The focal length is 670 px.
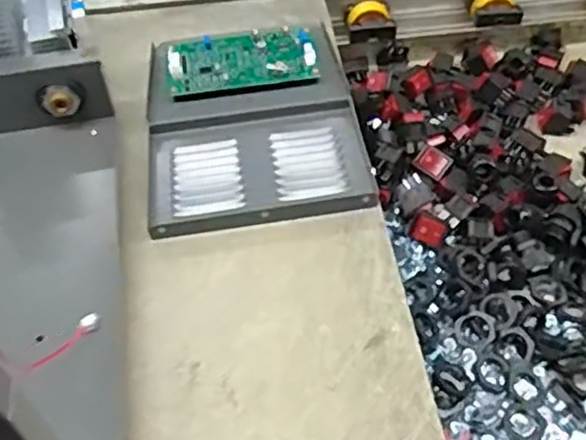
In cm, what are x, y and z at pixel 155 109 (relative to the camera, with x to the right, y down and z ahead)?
(-12.1, -9.8, 58.6)

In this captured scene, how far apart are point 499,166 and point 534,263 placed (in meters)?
0.103

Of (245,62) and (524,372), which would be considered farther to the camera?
(245,62)

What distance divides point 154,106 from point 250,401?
0.282 metres

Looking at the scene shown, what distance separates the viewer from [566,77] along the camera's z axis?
27.52 inches

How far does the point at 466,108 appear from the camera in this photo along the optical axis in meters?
0.667

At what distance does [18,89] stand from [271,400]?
32.4 cm

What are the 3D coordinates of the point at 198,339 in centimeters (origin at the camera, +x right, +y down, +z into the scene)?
(-6.5, 8.1, 46.5)

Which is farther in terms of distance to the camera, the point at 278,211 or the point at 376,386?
the point at 278,211

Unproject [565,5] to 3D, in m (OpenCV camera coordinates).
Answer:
(0.318, -0.250, 0.764)

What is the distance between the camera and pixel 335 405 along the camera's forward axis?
1.409 ft

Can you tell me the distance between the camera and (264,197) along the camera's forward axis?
1.774 ft

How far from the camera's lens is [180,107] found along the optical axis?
0.590 m

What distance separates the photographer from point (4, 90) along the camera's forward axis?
54.2 centimetres

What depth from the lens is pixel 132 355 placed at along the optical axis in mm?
459

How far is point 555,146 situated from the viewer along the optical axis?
2.214ft

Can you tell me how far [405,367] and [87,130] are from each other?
12.98 inches

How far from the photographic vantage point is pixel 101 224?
1.671 ft

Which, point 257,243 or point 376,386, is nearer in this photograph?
point 376,386

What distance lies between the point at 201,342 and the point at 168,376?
0.032m

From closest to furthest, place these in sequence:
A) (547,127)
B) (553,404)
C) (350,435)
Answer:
1. (350,435)
2. (553,404)
3. (547,127)

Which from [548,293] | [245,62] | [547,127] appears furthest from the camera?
[547,127]

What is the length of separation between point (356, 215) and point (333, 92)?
13.2cm
